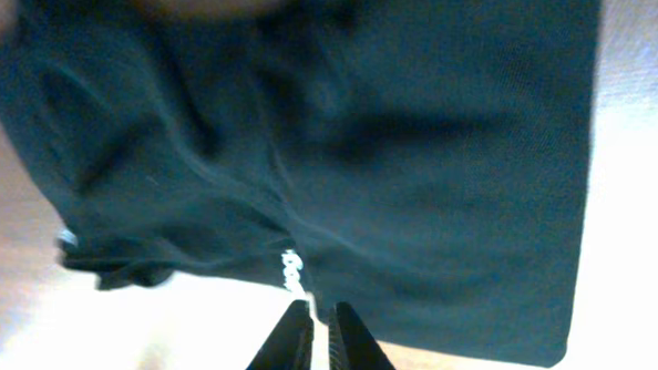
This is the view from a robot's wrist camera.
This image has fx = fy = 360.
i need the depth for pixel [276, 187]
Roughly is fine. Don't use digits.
seventeen centimetres

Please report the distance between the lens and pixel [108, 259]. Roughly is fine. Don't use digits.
twenty-two centimetres

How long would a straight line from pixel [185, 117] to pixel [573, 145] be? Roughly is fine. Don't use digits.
sixteen centimetres

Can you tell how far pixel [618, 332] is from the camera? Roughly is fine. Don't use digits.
nineteen centimetres

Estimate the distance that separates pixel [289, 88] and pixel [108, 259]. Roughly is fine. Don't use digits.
seventeen centimetres

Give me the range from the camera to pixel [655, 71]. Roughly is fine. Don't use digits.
fourteen centimetres

